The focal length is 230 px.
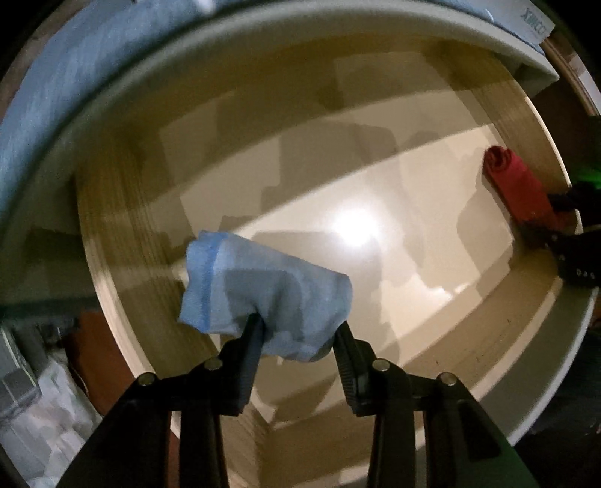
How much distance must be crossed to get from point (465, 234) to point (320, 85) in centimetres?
17.4

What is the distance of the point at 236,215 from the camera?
0.484ft

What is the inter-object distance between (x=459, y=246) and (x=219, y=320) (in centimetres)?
18.2

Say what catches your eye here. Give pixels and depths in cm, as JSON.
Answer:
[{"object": "drawer", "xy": [413, 232], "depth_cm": 15.3}]

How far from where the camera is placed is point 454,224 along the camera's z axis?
6.09 inches

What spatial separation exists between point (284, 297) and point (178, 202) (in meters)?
0.105

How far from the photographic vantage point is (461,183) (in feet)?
0.513

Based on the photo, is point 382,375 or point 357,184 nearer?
point 382,375

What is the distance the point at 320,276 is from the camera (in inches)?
4.13

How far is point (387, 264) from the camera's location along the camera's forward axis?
151mm

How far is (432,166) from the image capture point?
156 millimetres

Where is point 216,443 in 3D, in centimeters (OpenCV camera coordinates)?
(-2.1, 4.9, 4.3)

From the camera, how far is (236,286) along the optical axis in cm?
10.5

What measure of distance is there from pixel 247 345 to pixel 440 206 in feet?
0.549

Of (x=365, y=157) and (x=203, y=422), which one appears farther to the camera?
(x=365, y=157)

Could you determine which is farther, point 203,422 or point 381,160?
point 381,160

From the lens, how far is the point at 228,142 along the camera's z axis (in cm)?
14.9

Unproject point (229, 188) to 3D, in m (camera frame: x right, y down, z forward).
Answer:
(-0.046, -0.047, 0.148)
